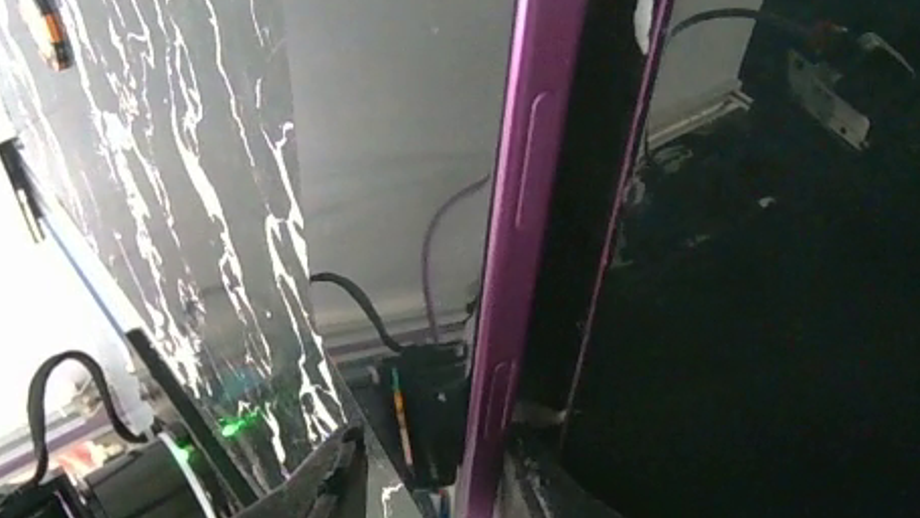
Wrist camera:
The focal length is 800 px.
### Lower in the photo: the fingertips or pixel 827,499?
pixel 827,499

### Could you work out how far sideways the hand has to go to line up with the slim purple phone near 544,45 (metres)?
0.013 right

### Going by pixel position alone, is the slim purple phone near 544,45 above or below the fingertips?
above

